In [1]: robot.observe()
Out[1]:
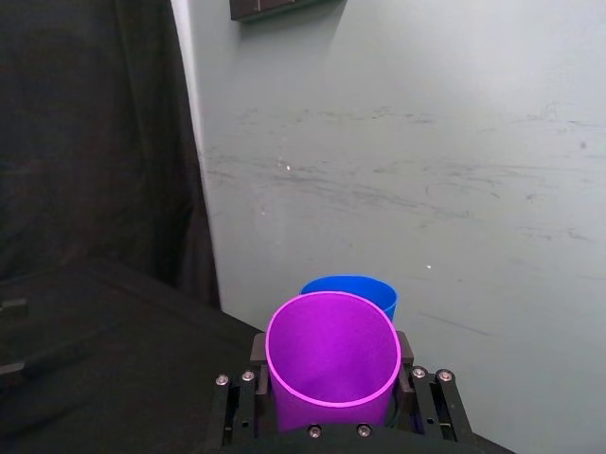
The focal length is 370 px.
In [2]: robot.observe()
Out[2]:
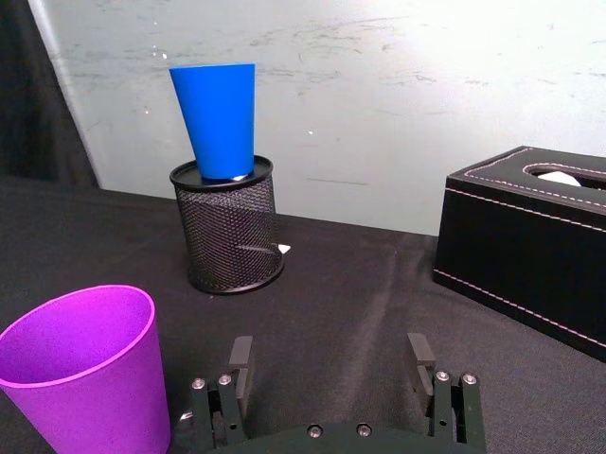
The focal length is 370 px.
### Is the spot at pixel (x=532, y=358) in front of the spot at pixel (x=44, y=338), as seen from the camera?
No

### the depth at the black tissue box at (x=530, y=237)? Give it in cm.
24.4

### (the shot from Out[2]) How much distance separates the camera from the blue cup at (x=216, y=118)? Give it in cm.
26.7

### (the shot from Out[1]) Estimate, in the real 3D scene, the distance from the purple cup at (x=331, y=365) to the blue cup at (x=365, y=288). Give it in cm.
10.7

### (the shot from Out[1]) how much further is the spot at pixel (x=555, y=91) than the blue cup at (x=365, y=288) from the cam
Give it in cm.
18.8

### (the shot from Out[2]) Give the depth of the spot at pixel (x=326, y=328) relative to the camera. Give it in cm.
27.1

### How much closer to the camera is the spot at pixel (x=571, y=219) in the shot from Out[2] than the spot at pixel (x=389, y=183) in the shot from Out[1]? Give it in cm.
42.7

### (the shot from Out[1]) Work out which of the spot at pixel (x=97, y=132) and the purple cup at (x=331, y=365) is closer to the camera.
purple cup at (x=331, y=365)

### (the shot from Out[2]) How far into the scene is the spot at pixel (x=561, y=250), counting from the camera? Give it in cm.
23.1

